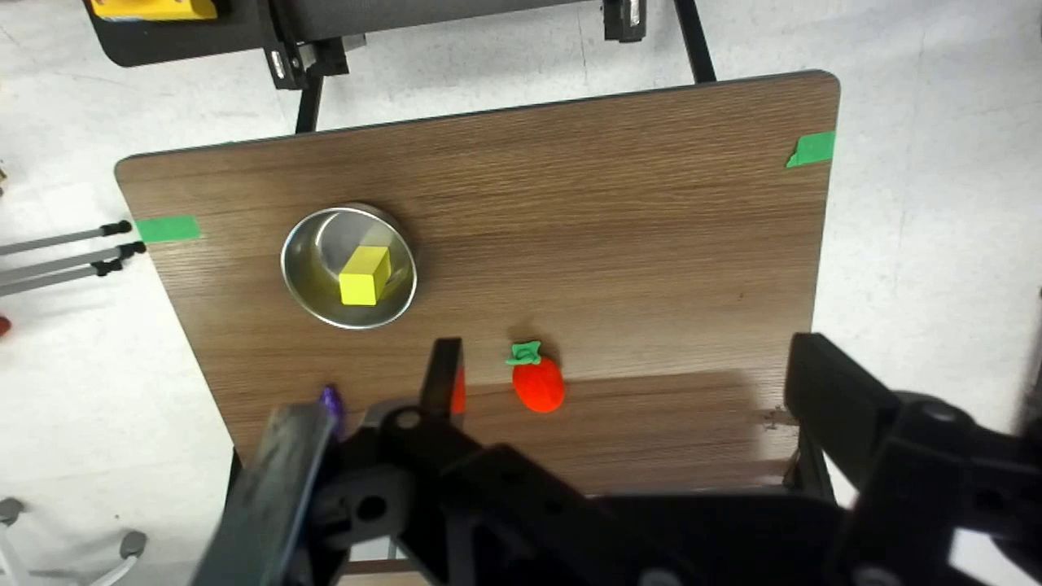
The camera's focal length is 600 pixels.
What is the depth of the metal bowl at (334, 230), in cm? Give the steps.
True size ~ 11.6 cm
Edge pixels: (289, 289), (409, 248)
Size in pixels = sqrt((409 - 289)**2 + (289 - 248)**2) = 127 px
Depth = focal length * true size / size in pixels = 600 * 11.6 / 127 = 54.8 cm
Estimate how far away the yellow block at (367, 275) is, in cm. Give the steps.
True size ~ 4.4 cm
Edge pixels: (339, 274), (388, 276)
Size in pixels = sqrt((388 - 339)**2 + (276 - 274)**2) = 49 px
Depth = focal length * true size / size in pixels = 600 * 4.4 / 49 = 53.9 cm
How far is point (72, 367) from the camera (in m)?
1.533
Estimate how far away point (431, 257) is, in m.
0.570
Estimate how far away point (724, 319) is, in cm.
58.9
